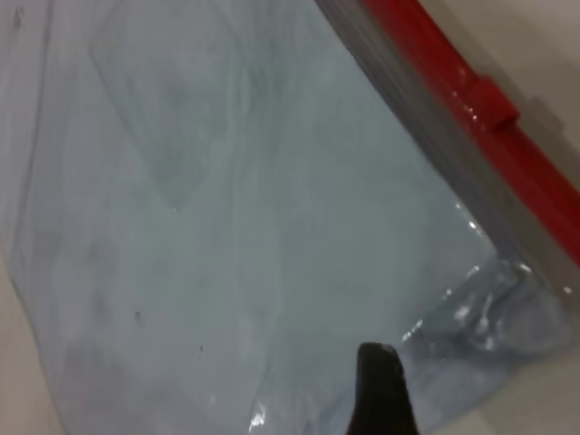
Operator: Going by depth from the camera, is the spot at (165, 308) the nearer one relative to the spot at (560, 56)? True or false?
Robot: False.
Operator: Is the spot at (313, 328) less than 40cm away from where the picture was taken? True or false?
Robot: True.
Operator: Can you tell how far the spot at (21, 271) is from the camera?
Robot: I'd say 30.7cm.
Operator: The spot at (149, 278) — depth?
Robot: About 24.3cm.
